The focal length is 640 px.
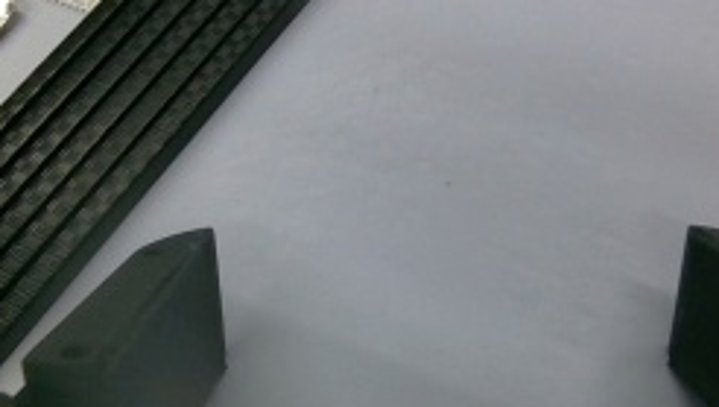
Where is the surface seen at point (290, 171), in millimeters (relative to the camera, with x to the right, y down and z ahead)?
(-13, -6, 122)

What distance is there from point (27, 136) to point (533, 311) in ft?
0.329

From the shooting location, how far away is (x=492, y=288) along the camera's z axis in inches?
4.26

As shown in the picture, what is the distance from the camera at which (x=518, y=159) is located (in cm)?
12.1

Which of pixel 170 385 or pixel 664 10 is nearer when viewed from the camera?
pixel 170 385

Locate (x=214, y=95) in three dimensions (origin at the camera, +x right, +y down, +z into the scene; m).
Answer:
(-0.029, -0.021, 0.129)

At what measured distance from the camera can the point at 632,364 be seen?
10.0cm

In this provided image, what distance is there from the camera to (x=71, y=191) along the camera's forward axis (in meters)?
0.119

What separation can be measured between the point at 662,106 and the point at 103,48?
0.115 metres

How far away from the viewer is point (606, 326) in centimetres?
10.4

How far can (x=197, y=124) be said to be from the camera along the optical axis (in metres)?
0.128

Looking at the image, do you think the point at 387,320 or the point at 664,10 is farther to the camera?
the point at 664,10

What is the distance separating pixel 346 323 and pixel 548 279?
0.036m

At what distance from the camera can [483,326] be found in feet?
0.344

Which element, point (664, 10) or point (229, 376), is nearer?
point (229, 376)

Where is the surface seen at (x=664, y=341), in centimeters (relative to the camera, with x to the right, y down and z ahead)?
(5.1, 2.3, 10.2)

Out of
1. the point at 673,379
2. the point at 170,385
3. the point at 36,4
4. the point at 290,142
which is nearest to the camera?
the point at 170,385

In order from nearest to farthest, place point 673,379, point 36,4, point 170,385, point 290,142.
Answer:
point 170,385 < point 673,379 < point 290,142 < point 36,4

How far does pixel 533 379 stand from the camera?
0.328 ft

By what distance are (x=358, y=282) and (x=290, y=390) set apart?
0.021 metres

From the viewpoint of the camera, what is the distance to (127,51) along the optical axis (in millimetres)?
134

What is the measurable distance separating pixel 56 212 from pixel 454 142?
2.93 inches

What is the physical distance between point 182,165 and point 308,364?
47 millimetres
